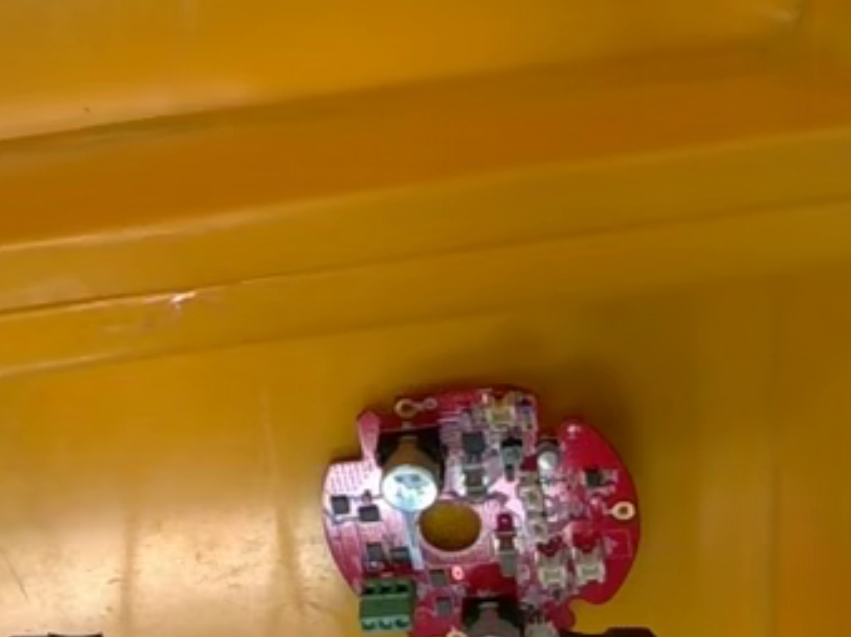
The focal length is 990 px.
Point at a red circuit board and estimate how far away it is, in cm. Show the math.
Position in the image: (543, 520)
Endpoints: (326, 502), (638, 529)
Size in the image = sqrt((638 - 326)^2 + (529 - 502)^2) = 313 px
Real size ≈ 9.0 cm
Depth = focal length * real size / size in the image = 990 * 9.0 / 313 = 28.5 cm
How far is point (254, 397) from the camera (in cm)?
28.0
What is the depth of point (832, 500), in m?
0.264
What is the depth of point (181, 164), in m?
0.226
